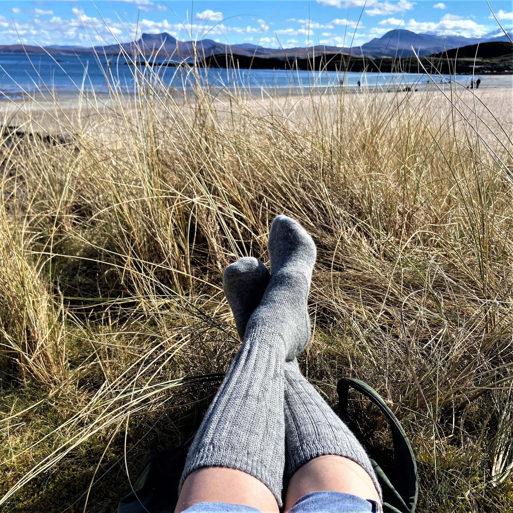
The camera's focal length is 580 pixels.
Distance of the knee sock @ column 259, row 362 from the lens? Maybe 83 cm.
